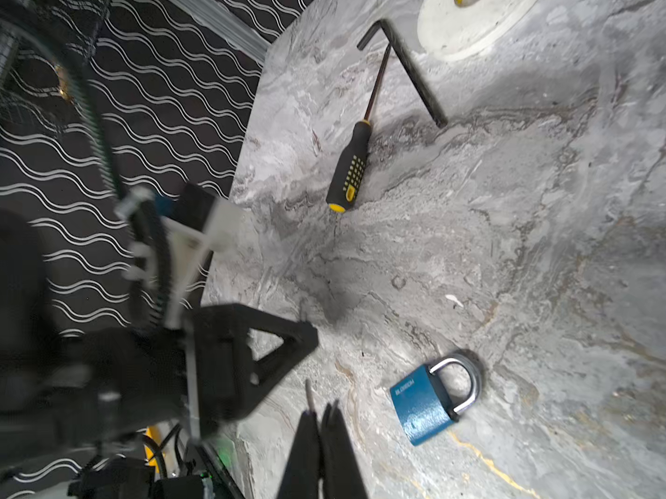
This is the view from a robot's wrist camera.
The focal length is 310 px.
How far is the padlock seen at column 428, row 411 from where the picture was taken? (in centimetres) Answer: It's about 20 centimetres away.
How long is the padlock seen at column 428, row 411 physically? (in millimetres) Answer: Around 61 millimetres, longest side.
